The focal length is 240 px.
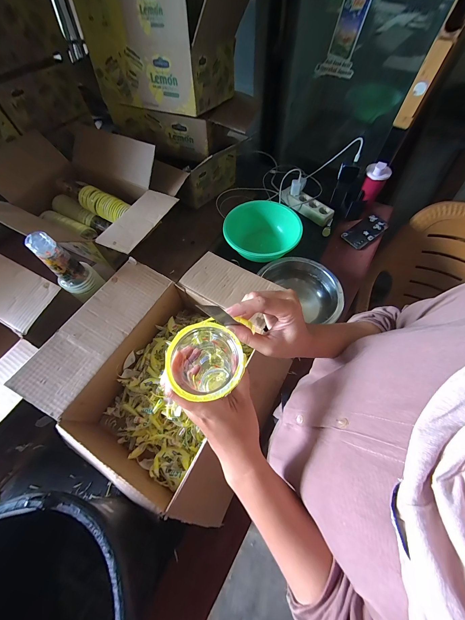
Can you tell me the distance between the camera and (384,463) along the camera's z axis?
7.41 inches

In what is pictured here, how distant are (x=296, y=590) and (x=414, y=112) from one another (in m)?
1.044

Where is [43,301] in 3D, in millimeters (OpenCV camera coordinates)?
(-416, -20, 529)

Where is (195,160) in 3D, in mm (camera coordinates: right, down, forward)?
(-125, -506, 781)

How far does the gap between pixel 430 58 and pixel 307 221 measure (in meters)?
0.481

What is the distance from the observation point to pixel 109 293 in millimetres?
519

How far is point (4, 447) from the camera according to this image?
51.5cm

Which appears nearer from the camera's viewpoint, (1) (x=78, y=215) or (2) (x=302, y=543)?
(2) (x=302, y=543)

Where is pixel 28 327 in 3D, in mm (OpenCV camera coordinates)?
(-433, 36, 512)

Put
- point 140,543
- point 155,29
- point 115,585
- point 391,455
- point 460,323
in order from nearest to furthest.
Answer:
point 391,455 → point 460,323 → point 115,585 → point 140,543 → point 155,29

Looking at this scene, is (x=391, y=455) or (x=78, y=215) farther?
(x=78, y=215)

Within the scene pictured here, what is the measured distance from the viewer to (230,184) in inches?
34.95

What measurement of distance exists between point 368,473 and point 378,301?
57.51 inches

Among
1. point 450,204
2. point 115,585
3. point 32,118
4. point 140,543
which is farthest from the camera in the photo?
point 450,204

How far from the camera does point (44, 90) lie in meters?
0.704

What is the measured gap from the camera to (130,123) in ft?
2.408

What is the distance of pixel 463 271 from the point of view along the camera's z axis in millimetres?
930

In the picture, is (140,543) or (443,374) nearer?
(443,374)

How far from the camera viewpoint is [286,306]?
23.2 cm

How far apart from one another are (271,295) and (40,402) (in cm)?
45.3

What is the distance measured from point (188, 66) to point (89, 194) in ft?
1.429

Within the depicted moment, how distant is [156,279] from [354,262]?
604 millimetres

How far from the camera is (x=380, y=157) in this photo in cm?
87.6
